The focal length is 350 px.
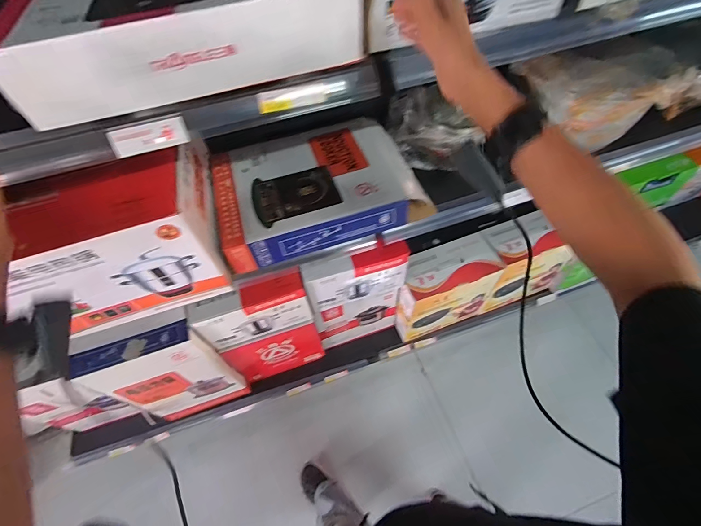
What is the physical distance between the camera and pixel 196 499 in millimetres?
1397

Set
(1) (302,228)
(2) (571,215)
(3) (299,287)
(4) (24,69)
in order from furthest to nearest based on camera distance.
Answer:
(3) (299,287) → (1) (302,228) → (4) (24,69) → (2) (571,215)

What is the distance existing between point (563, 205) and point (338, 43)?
33.8cm

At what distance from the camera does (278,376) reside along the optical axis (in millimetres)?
1475

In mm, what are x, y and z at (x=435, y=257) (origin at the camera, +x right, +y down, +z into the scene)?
(307, -19, 1277)

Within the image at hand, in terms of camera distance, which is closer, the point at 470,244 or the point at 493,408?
the point at 470,244

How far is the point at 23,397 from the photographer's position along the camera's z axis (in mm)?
1051

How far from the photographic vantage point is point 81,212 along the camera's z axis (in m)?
0.582

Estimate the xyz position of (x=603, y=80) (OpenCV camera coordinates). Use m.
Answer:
(0.577, -0.417, 0.809)

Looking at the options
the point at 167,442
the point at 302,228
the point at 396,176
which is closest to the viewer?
the point at 302,228

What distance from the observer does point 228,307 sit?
40.59 inches

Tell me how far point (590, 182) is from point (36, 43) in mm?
577

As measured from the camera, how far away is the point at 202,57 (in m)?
0.434

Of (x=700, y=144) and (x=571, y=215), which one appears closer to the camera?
(x=571, y=215)

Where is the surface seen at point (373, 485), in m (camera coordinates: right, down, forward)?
(0.094, 0.925, 1.473)

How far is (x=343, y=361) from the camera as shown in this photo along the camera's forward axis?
1.484m

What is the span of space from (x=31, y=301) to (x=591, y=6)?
0.833m

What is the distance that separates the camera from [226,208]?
802 mm

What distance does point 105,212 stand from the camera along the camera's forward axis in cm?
58.5

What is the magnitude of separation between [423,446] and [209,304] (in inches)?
43.35

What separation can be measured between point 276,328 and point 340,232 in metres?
0.479

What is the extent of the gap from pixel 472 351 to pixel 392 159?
100.0 centimetres

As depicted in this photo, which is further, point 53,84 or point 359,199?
point 359,199
